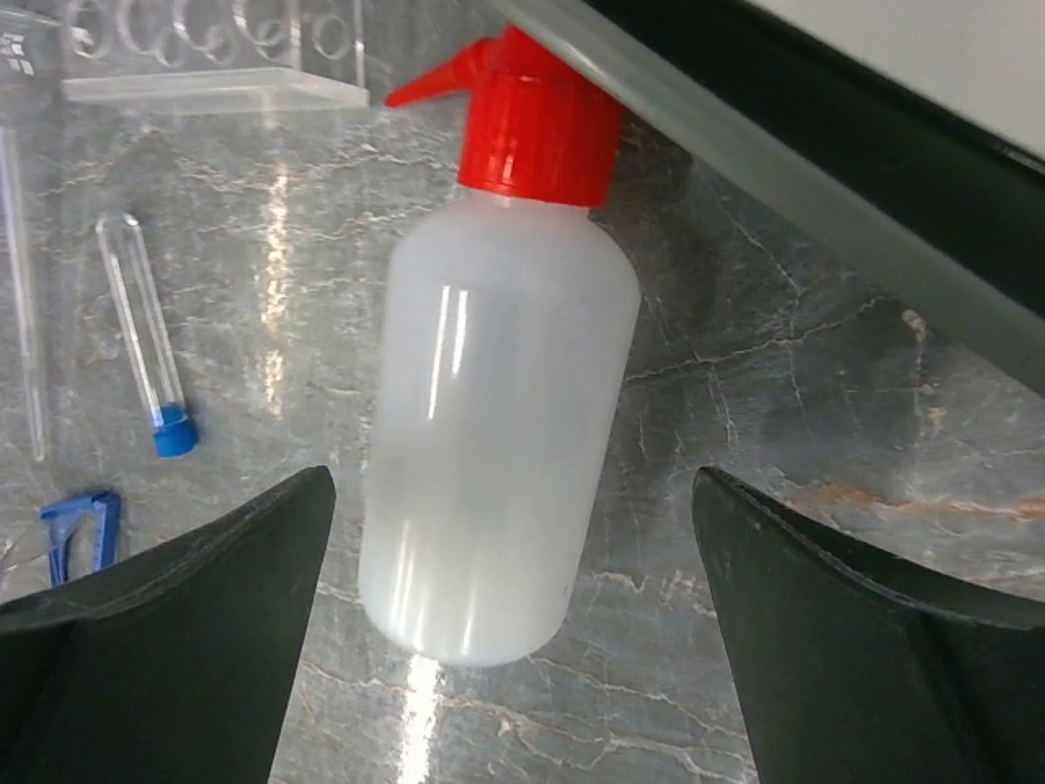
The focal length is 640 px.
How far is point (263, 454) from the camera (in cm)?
23.2
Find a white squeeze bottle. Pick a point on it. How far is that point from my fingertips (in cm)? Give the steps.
Where the fingertips would meet: pixel (511, 483), depth ~ 14.9 cm
White squeeze bottle: pixel (513, 306), depth ~ 13.1 cm
Forward = object depth - fingertip depth = 13.1 - 14.9 = -1.8 cm
Right of the fingertips ~ 0.1 cm
Down from the fingertips ~ -3.9 cm
Straight-line distance = sqrt(forward**2 + right**2 + down**2) = sqrt((-1.8)**2 + 0.1**2 + (-3.9)**2) = 4.3 cm
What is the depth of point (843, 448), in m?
0.17
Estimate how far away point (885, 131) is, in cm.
11.1
